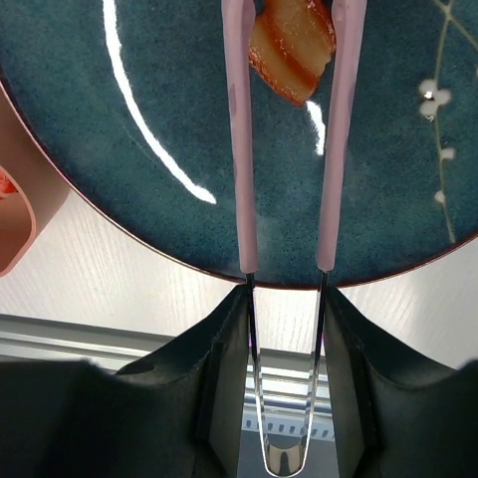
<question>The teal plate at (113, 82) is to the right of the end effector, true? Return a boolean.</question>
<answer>False</answer>
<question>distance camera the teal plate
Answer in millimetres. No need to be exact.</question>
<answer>156</answer>
